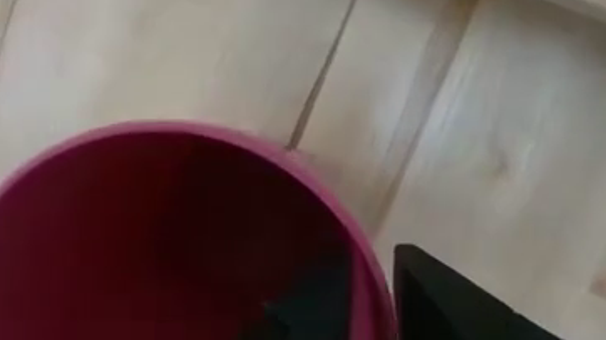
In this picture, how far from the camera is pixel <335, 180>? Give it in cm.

21.4

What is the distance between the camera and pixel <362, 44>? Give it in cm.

20.9

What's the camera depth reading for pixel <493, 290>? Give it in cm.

21.7

